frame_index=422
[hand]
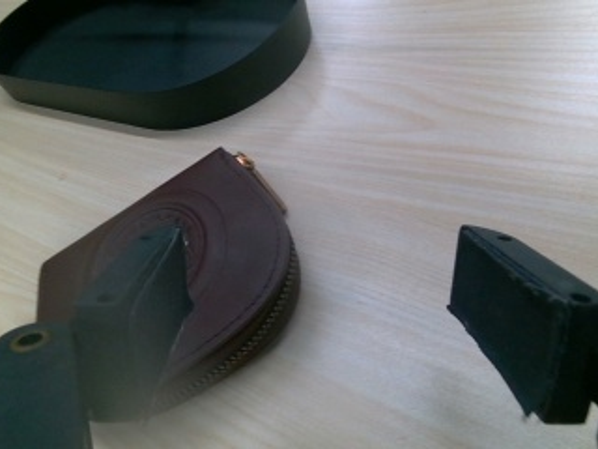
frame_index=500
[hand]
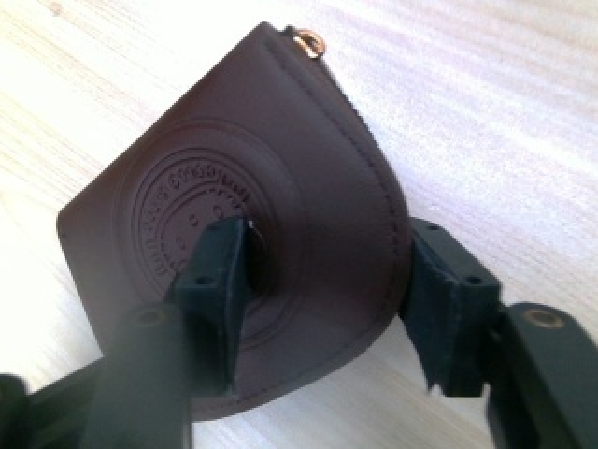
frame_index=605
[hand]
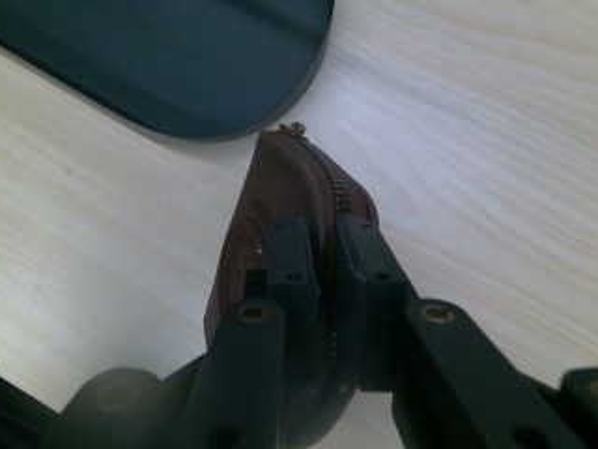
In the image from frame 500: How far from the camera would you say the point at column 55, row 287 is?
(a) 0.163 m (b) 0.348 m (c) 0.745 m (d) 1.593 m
(a) 0.163 m
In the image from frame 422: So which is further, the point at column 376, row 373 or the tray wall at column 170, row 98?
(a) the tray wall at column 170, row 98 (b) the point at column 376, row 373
(a) the tray wall at column 170, row 98
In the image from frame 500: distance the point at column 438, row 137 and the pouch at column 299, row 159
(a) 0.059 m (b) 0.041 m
(a) 0.059 m
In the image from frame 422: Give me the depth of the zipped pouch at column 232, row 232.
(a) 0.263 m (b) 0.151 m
(b) 0.151 m
